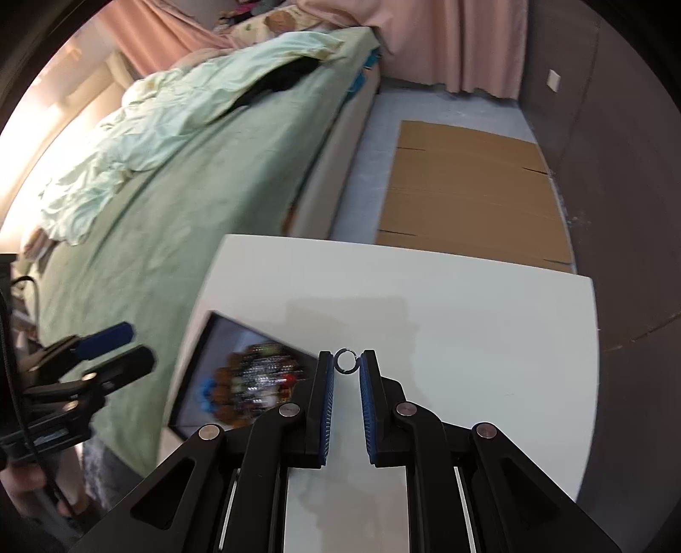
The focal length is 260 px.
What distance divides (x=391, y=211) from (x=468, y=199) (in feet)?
0.92

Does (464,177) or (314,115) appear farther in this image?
(464,177)

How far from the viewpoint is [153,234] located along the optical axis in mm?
365

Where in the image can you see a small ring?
(346, 360)

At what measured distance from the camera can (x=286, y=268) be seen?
0.28 m

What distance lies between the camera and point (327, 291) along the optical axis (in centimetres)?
25.7

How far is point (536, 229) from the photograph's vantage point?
0.70 metres

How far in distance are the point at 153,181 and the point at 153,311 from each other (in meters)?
0.37

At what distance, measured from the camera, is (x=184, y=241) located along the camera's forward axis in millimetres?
336

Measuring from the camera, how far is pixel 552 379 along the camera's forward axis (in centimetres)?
17.5

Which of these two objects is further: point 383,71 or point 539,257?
point 383,71

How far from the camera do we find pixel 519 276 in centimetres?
22.0

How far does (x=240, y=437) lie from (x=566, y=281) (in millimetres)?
305

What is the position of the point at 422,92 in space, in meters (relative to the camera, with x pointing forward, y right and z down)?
(1.137, 0.451, -1.156)

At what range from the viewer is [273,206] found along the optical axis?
1.402ft

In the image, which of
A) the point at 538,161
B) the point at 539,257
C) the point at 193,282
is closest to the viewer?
the point at 193,282

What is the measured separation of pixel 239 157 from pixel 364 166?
65.1cm

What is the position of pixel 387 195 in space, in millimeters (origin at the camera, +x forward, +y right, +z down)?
(859, 153, -335)
